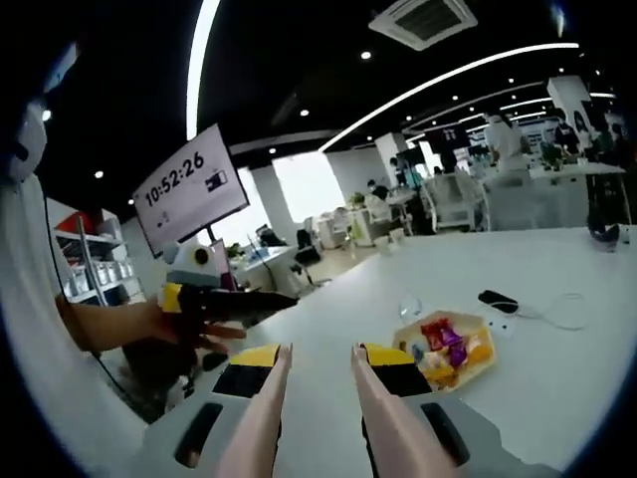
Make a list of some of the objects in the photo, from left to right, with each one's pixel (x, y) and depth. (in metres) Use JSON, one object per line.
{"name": "large display screen", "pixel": [199, 186], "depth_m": 0.684}
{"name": "white office chair", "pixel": [339, 216], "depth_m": 4.649}
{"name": "white office chair", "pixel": [379, 211], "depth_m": 3.475}
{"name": "paper cup", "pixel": [381, 243], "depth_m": 0.965}
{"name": "paper cup", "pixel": [397, 235], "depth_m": 1.030}
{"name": "clear glass cup", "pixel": [410, 311], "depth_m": 0.499}
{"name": "large display screen", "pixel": [412, 156], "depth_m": 3.363}
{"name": "red candy packet", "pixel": [432, 332], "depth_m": 0.365}
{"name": "large display screen", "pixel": [442, 139], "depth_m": 2.133}
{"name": "purple candy packet", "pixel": [450, 338], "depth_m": 0.313}
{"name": "white office chair", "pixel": [453, 199], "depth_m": 1.730}
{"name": "purple candy packet", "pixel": [457, 356], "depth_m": 0.269}

